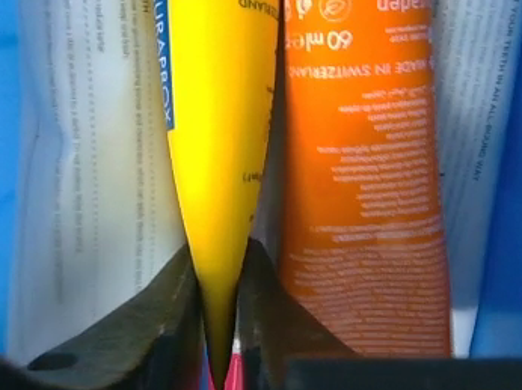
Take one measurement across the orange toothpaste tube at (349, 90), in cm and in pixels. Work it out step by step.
Real size ≈ 3.1 cm
Endpoints: (287, 92), (434, 88)
Apparent size = √((434 − 287)² + (92 − 88)²) = 147 px
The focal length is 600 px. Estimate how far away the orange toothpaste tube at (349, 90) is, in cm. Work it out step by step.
Depth = focal length × real size ÷ apparent size = 600 × 3.1 ÷ 147 = 12.7 cm
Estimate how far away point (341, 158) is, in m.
0.125
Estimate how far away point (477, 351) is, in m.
0.169
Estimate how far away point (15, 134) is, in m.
0.145
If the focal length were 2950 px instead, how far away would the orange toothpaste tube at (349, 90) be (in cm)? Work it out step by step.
Depth = focal length × real size ÷ apparent size = 2950 × 3.1 ÷ 147 = 62.2 cm
